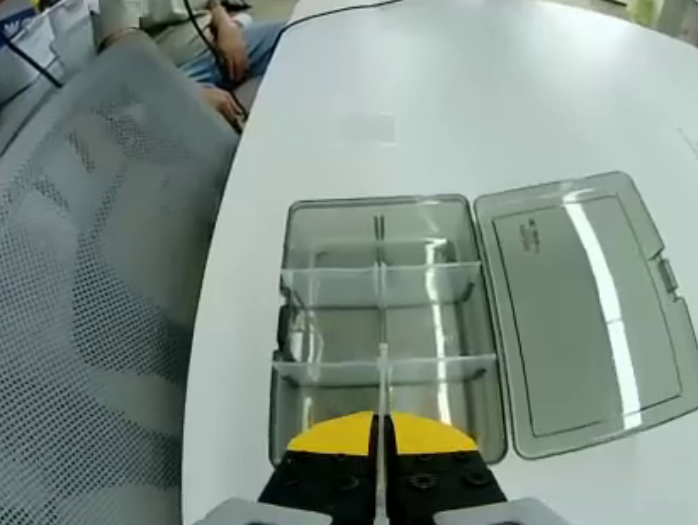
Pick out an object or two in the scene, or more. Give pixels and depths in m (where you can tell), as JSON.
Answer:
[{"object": "grey mesh chair", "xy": [72, 350]}, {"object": "clear plastic box", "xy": [384, 327]}, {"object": "thin clear divider", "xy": [384, 381]}, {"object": "white table", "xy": [512, 97], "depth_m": 0.349}]

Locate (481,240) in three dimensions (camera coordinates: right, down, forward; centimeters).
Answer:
(8.0, -1.3, 20.7)

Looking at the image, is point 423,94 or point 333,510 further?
point 423,94

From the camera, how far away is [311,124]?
1.133 feet

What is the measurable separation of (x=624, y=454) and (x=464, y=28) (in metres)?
0.581

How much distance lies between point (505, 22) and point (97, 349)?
2.296 ft

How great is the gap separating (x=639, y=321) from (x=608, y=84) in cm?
42.2

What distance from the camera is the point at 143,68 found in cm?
25.2

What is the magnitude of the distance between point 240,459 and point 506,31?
64.5 cm

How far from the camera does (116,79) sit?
0.231 m

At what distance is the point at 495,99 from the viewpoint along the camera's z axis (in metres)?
0.348

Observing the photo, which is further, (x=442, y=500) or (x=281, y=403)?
(x=281, y=403)

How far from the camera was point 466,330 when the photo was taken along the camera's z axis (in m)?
0.221

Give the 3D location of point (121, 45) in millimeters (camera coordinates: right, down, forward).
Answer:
(-206, -190, 227)

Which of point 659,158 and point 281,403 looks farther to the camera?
point 659,158

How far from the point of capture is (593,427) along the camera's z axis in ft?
0.440

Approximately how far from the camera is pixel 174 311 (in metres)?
0.269

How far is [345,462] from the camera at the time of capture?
0.268 ft
